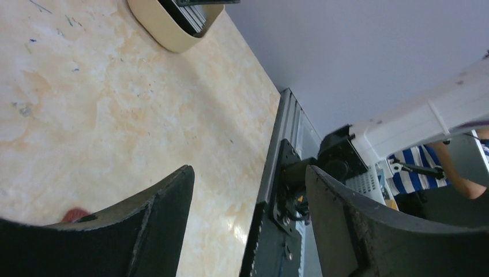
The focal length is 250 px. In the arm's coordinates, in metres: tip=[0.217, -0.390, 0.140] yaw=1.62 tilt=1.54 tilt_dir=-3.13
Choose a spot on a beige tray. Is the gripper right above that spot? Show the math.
Beige tray: at (153, 17)
Where the gripper would land: (133, 219)
Error right in the picture ≈ -0.061 m (measured parallel to the ground, though from here the point appears right of the landing spot)
Error up in the picture ≈ 0.214 m
Picture right, in the arm's axes = (cos(yaw), sin(yaw)) = (cos(1.62), sin(1.62)) = (-0.049, 0.999)
Picture up, in the arm's axes = (-sin(yaw), cos(yaw)) = (-0.999, -0.049)
Move = error right × picture right + error up × picture up = -0.061 × (-0.049, 0.999) + 0.214 × (-0.999, -0.049) = (-0.211, -0.071) m
Goal = tip + move = (0.217, -0.390) + (-0.211, -0.071) = (0.006, -0.461) m
Distance to move = √((-0.211)² + (-0.071)²) = 0.223 m
Lined up (within 0.02 m)? 0.223 ≥ 0.02, so no
